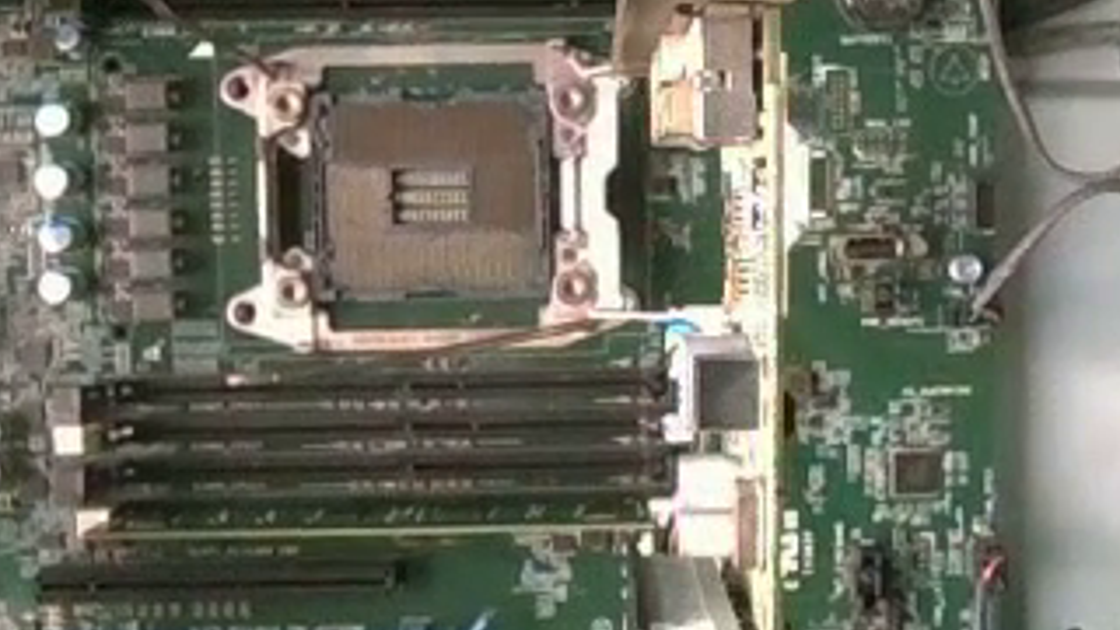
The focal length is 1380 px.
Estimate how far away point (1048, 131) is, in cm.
36.3
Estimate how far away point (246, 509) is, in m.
0.34
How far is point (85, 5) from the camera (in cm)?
33.9
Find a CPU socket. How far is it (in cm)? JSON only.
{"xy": [432, 180], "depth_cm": 34.4}
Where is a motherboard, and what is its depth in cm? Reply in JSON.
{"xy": [323, 330], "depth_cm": 34.5}
